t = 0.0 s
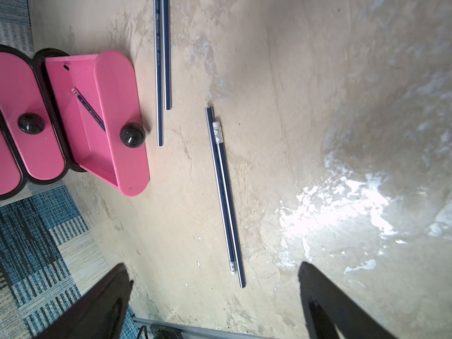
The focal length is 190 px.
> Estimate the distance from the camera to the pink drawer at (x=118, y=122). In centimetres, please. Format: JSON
{"estimate_cm": 23.1}
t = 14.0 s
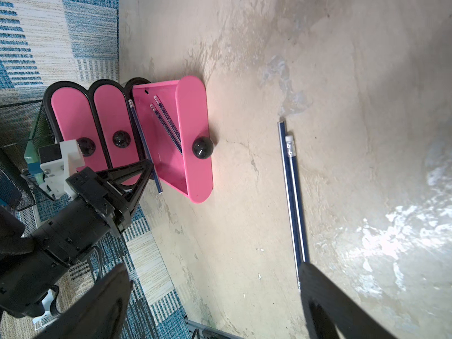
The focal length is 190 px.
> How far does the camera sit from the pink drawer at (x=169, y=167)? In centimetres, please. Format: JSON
{"estimate_cm": 41.0}
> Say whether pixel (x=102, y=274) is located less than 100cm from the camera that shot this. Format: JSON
{"estimate": true}
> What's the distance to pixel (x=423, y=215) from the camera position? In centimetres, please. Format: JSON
{"estimate_cm": 13.9}
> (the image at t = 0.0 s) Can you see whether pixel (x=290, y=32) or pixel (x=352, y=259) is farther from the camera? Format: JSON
{"estimate": "pixel (x=352, y=259)"}
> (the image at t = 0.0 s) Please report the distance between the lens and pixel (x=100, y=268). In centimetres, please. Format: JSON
{"estimate_cm": 73.2}
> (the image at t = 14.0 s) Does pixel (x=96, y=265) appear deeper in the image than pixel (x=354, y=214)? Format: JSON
{"estimate": true}
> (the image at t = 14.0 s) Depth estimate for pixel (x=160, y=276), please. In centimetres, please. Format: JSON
{"estimate_cm": 81.1}
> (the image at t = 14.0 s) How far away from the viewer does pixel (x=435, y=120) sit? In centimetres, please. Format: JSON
{"estimate_cm": 12.2}
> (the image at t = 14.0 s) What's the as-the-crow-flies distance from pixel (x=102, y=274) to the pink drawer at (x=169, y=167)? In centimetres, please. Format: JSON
{"estimate_cm": 62.2}
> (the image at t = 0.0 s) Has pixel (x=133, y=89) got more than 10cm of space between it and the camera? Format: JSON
{"estimate": true}
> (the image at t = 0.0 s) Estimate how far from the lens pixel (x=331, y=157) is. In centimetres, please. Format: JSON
{"estimate_cm": 14.0}
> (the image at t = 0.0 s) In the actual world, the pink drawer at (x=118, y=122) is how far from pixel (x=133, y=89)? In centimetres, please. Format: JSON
{"estimate_cm": 4.7}
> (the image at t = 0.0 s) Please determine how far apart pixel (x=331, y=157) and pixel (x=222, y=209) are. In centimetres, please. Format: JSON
{"estimate_cm": 11.8}
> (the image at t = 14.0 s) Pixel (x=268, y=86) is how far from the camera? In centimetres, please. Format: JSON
{"estimate_cm": 19.7}
